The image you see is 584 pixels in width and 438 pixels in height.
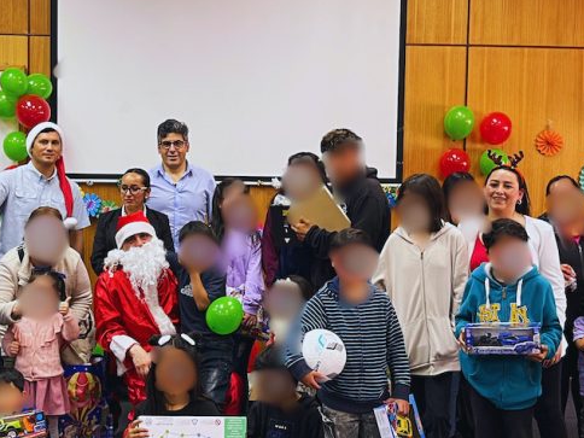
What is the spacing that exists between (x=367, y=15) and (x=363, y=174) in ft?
6.75

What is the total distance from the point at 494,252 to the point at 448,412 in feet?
2.78

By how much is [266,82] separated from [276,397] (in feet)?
9.02

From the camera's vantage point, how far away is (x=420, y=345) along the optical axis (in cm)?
331

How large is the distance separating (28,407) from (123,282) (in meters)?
0.72

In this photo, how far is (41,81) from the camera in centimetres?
497

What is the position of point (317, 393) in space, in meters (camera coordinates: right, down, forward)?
(0.10, 0.71, 3.14)

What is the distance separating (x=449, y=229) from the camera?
11.0 feet

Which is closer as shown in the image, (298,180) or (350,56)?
(298,180)

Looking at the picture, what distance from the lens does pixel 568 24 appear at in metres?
5.52

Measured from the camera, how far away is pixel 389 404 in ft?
9.93

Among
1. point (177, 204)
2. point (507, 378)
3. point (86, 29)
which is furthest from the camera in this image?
point (86, 29)

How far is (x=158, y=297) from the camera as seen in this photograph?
3419 mm

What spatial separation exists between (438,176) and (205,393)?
2.76 meters

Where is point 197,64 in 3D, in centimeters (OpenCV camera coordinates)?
(-66, -107, 522)

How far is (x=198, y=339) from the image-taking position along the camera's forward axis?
3501 millimetres

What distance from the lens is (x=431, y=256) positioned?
10.9ft

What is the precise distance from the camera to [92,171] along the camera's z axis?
5.17m

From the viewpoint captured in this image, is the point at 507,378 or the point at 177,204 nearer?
the point at 507,378

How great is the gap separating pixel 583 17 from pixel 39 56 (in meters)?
3.86

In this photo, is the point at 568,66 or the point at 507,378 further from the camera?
the point at 568,66

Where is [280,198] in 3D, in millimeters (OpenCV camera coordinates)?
(-58, -100, 3673)

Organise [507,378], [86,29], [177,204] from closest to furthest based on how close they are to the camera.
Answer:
1. [507,378]
2. [177,204]
3. [86,29]
